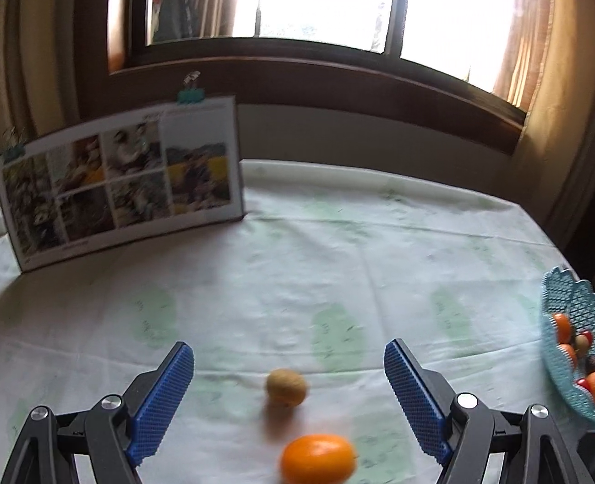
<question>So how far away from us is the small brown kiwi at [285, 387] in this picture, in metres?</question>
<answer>approx. 0.157 metres</answer>
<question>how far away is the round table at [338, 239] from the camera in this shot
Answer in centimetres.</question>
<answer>approx. 31.1 centimetres</answer>
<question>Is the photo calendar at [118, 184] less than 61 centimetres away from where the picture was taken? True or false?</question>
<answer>true</answer>
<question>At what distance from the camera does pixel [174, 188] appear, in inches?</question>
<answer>approx. 11.0 inches</answer>
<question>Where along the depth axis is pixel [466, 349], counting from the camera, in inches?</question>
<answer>approx. 8.4 inches</answer>
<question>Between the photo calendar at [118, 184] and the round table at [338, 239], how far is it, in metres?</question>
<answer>approx. 0.247 metres</answer>
